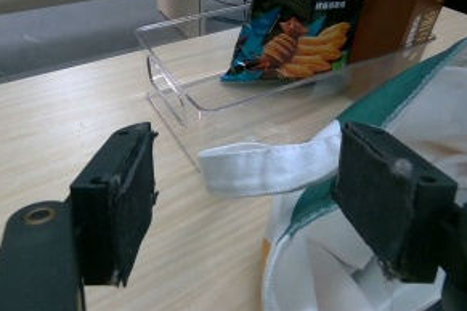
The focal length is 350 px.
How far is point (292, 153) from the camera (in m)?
0.17
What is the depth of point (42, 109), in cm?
36.8
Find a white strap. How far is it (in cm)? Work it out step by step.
Position in the image: (268, 169)
Opposite edges: (269, 145), (280, 193)
Apparent size = sqrt((280 - 269)^2 + (193 - 145)^2) = 49 px
Physical size ≈ 2.4 cm
Distance from the camera = focal length * physical size / apparent size = 350 * 2.4 / 49 = 17.1 cm
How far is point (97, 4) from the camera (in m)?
2.30
